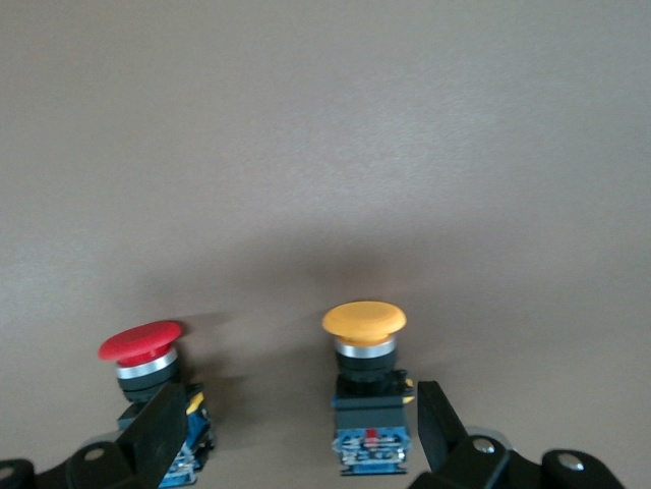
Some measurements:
the small yellow-capped push button at [364, 323] max extent = 38 mm
